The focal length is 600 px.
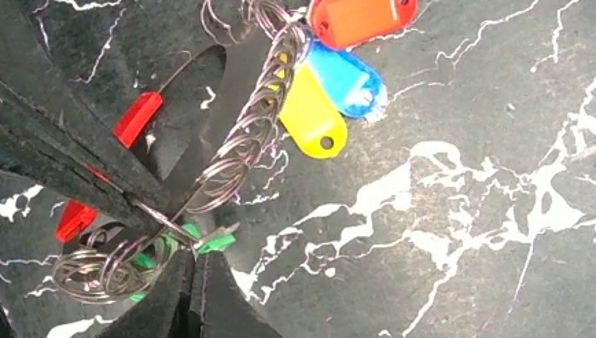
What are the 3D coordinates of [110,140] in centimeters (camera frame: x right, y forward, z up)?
(-4.3, 13.3, 0.6)

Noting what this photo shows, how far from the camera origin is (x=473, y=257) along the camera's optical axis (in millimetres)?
262

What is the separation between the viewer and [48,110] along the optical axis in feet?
0.389

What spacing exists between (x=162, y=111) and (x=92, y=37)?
0.046 m

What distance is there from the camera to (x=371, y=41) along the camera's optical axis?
26.0cm

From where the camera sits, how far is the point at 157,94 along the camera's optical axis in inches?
9.76

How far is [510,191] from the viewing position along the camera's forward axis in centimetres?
26.2

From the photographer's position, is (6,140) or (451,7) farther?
(451,7)

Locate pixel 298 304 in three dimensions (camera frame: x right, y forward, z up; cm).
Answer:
(0.0, 26.2, -6.0)

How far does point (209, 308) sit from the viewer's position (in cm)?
9.9

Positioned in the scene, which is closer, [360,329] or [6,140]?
[6,140]

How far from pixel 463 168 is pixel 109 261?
0.160m

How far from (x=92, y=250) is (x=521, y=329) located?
18.8 centimetres

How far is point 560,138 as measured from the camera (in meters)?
0.262

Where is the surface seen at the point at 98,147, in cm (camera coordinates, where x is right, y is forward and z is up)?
(-4.5, 13.1, 0.5)

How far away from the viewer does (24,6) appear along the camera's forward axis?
0.847ft

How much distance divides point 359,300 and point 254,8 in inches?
5.24

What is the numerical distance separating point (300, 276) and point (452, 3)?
0.132 meters

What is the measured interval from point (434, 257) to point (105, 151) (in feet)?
0.559

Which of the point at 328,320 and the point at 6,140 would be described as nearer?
the point at 6,140

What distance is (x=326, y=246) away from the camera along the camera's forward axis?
0.262 m
